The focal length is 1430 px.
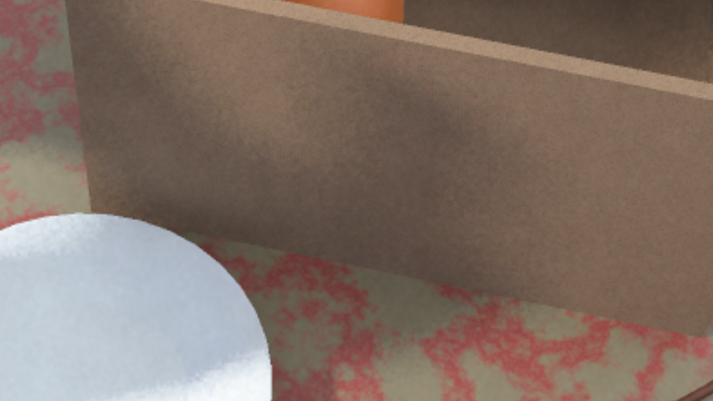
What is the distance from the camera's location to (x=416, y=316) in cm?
67.9

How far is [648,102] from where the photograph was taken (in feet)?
1.820

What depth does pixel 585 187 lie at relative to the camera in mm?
606

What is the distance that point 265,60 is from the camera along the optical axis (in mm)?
575

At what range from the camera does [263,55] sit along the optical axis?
572mm
